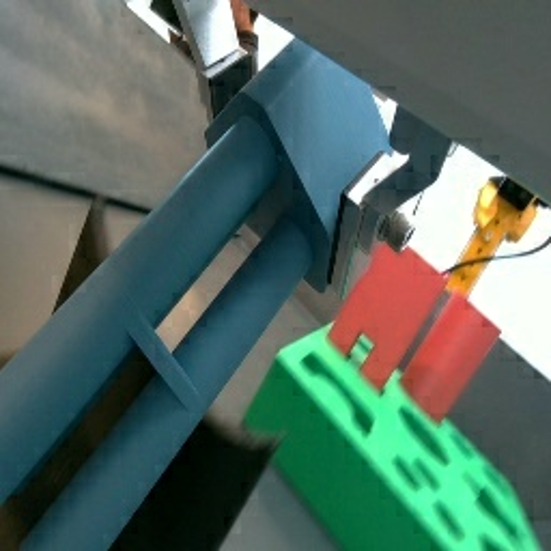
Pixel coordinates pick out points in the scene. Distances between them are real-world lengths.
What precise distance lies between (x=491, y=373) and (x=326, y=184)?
0.459m

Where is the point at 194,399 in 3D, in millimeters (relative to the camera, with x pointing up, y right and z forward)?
(-29, -24, 106)

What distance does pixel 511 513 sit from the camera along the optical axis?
305 millimetres

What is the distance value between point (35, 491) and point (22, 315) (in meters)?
0.094

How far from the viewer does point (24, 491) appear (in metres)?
0.126

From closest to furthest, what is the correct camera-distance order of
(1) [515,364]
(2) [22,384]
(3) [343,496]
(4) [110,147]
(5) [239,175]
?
(2) [22,384] → (5) [239,175] → (3) [343,496] → (4) [110,147] → (1) [515,364]

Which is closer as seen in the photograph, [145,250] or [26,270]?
[145,250]

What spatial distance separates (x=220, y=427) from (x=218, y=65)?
0.111 meters

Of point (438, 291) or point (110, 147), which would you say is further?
point (110, 147)

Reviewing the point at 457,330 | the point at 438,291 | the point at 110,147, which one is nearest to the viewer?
the point at 438,291

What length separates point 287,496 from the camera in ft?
0.730

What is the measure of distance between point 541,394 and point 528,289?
1.091 meters

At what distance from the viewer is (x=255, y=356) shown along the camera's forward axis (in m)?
0.333

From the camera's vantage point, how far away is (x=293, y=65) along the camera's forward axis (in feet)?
0.387

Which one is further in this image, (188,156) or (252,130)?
(188,156)

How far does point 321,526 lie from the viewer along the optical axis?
0.222m

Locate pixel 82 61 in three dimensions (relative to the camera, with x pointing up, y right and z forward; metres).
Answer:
(0.172, -0.200, 0.356)

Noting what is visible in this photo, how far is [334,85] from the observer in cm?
12.1

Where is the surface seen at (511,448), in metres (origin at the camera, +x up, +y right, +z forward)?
(-0.171, 0.317, 0.436)

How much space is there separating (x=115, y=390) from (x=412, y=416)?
0.949 feet

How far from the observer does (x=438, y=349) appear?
353 mm

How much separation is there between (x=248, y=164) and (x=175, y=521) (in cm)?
10.7

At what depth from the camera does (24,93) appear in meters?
0.297
